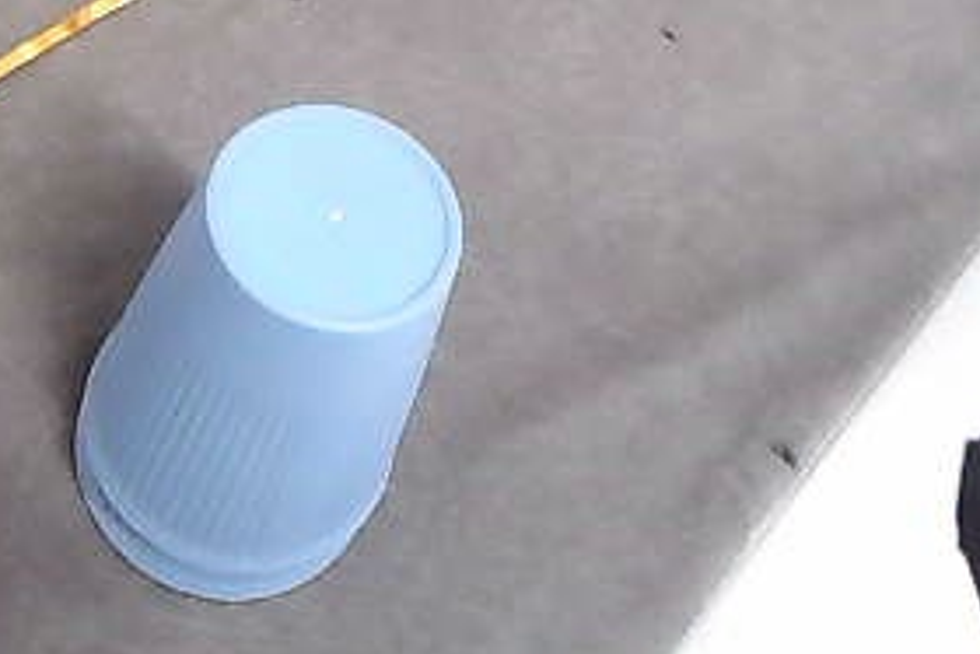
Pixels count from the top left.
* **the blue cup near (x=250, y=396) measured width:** 7.1 cm
